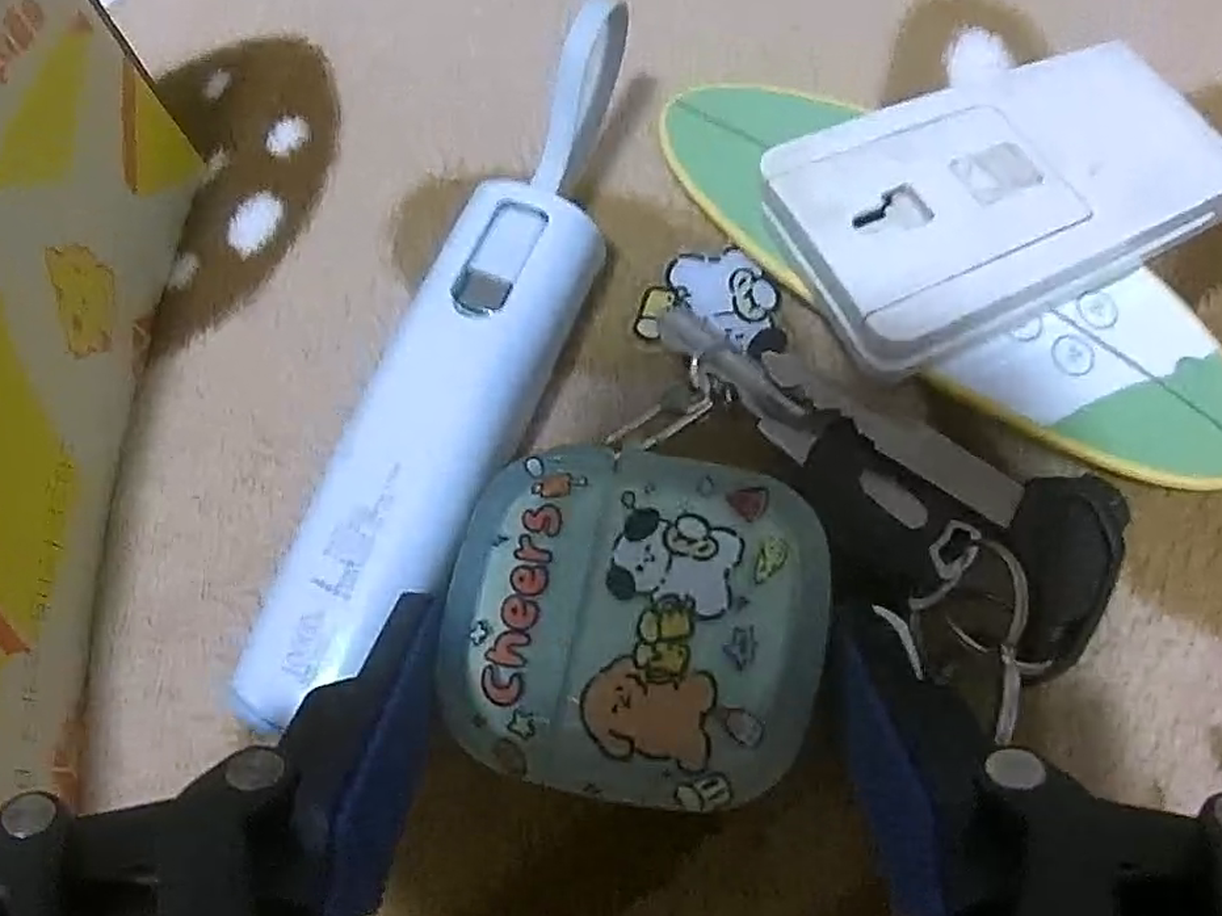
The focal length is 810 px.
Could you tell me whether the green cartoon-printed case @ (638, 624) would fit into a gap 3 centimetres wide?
no

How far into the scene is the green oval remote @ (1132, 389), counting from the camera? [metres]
0.129 metres

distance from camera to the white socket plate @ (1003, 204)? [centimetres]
13.3 centimetres

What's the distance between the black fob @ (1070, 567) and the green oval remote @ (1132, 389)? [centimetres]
3.7 centimetres

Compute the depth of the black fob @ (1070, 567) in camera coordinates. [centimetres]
11.9 centimetres

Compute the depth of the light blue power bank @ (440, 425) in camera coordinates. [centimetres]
13.1 centimetres

